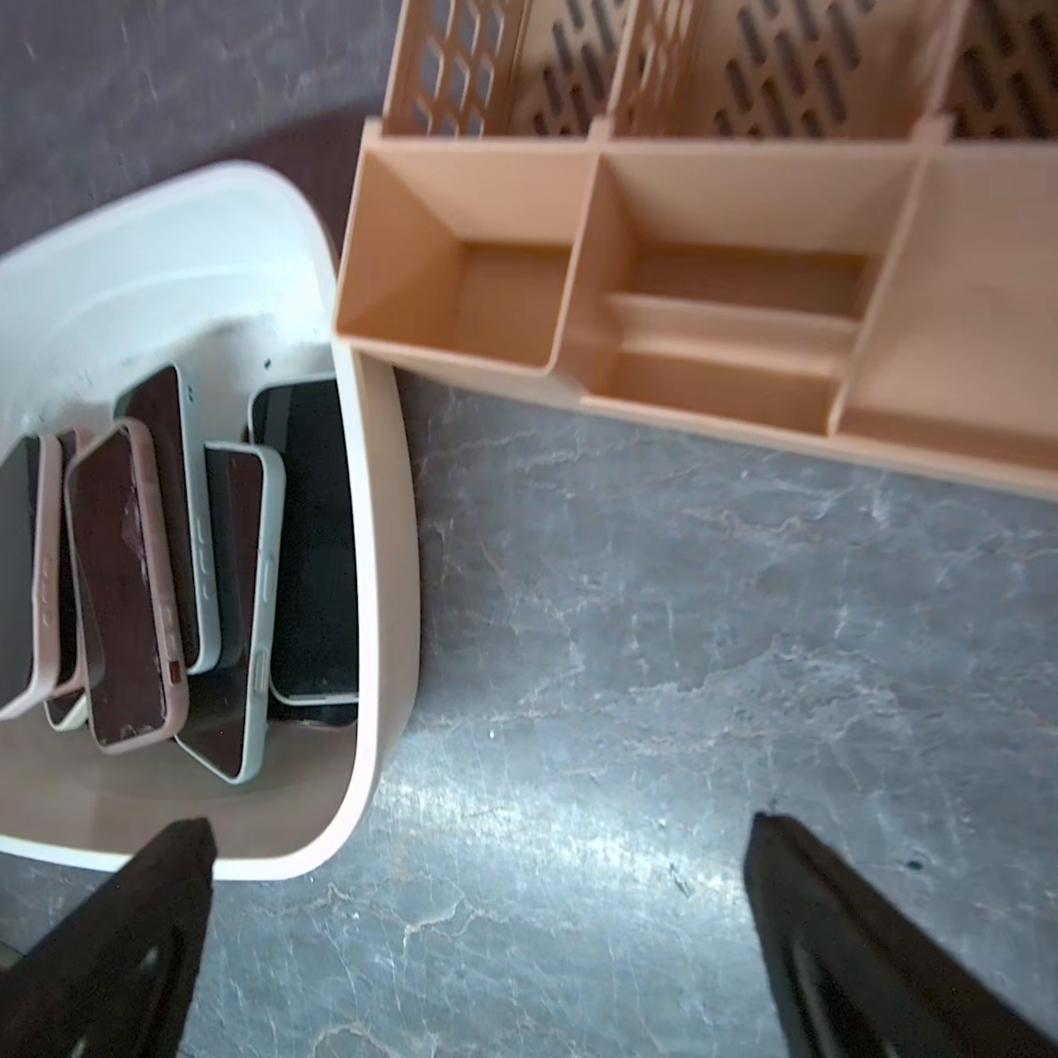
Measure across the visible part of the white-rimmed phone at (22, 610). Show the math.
Actual size ≈ 15.4 cm
Opposite edges: (22, 437), (22, 712)
Size in pixels = 712 - 437 = 275 px
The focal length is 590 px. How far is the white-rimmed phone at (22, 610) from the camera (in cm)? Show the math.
Depth = focal length × actual size / size in pixels = 590 × 15.4 / 275 = 33.0 cm
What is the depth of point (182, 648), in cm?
29.8
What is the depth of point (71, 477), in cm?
34.8
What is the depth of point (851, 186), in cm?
15.9
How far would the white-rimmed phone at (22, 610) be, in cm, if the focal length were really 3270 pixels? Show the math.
Depth = focal length × actual size / size in pixels = 3270 × 15.4 / 275 = 183.1 cm
